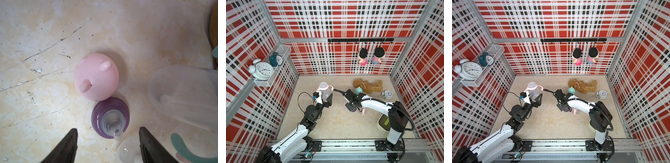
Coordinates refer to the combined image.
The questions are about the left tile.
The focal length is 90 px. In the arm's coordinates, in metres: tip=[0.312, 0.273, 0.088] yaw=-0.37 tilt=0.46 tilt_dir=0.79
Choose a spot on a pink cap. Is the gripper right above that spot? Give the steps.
Pink cap: at (95, 77)
Going straight down, the gripper lands at: (101, 115)
Offset right in the image ≈ -0.011 m
Offset up in the image ≈ 0.056 m
Image right, in the arm's axes = (cos(yaw), sin(yaw)) = (cos(-0.37), sin(-0.37)) = (0.932, -0.362)
Image up, in the arm's axes = (-sin(yaw), cos(yaw)) = (0.362, 0.932)
Move = offset right × image right + offset up × image up = -0.011 × (0.932, -0.362) + 0.056 × (0.362, 0.932) = (0.010, 0.056) m
New position = tip + move = (0.312, 0.273) + (0.010, 0.056) = (0.322, 0.329) m
Distance to move = √(0.010² + 0.056²) = 0.057 m
Lined up (within 0.02 m)? 0.057 ≥ 0.02, so no
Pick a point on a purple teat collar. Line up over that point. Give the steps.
Purple teat collar: at (98, 116)
Going straight down, the gripper lands at: (101, 115)
Offset right in the image ≈ -0.004 m
Offset up in the image ≈ -0.001 m
Image right, in the arm's axes = (cos(yaw), sin(yaw)) = (cos(-0.37), sin(-0.37)) = (0.932, -0.362)
Image up, in the arm's axes = (-sin(yaw), cos(yaw)) = (0.362, 0.932)
Move = offset right × image right + offset up × image up = -0.004 × (0.932, -0.362) + (-0.001) × (0.362, 0.932) = (-0.004, 0.001) m
New position = tip + move = (0.312, 0.273) + (-0.004, 0.001) = (0.308, 0.274) m
Distance to move = √((-0.004)² + 0.001²) = 0.004 m
Lined up before the move (within 0.02 m)? 0.004 < 0.02, so yes
